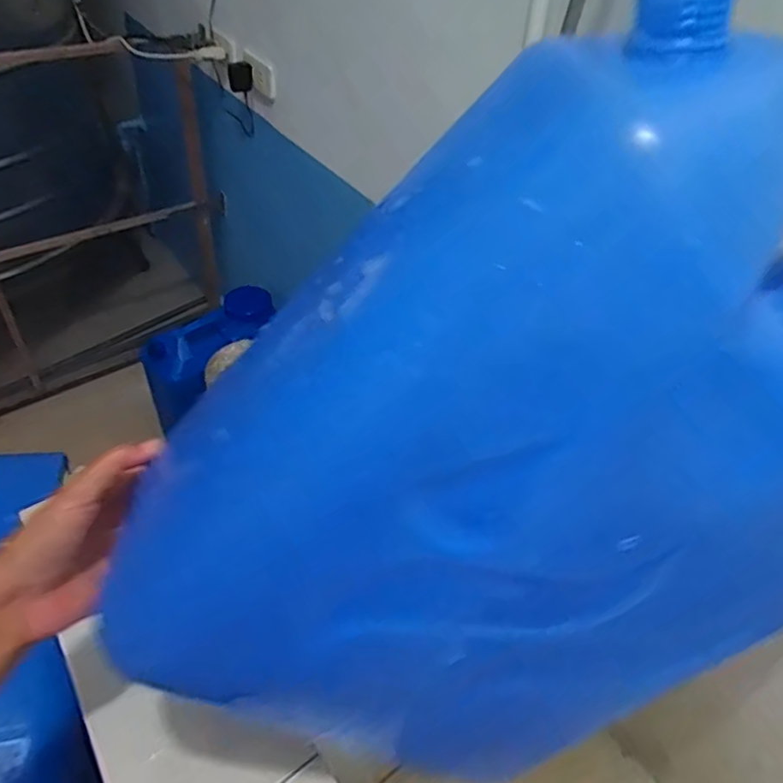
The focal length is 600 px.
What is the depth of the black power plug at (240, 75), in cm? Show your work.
Edges: (242, 60), (242, 93)
Actual span ≈ 6.8 cm
Apparent span = 93 - 60 = 33 px
Depth = focal length · actual span / apparent span = 600 · 6.8 / 33 = 123.6 cm
